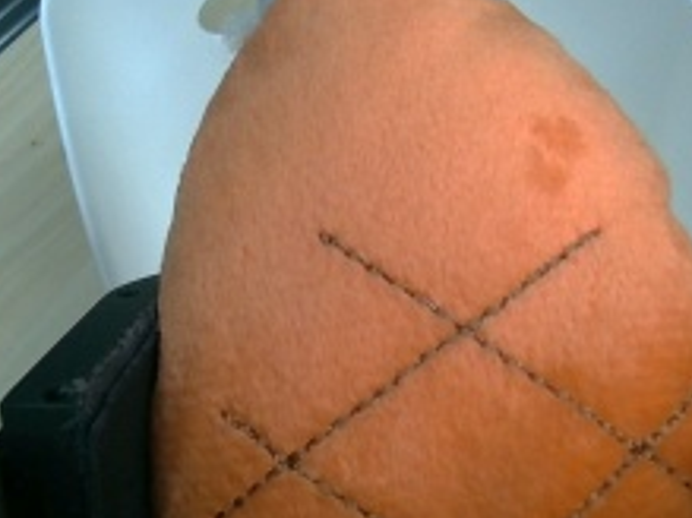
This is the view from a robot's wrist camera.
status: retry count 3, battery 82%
**Question:** Guess how far the spot at (582, 415) is from the lens. Tell me briefly.
**Answer:** I'd say 7 centimeters.

**Question:** From the camera's point of view, is the point near (443, 367) more than 4.5 centimeters away?
**Answer:** yes

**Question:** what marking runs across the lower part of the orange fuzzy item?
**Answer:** dark stitched criss-cross lines

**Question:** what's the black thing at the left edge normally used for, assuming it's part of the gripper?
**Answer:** It's used for gripping and holding objects.

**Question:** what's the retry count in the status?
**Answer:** 3

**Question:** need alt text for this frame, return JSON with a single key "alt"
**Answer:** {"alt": "Close-up of an orange fuzzy object with dark crossed stitching, next to a black part at the left edge"}

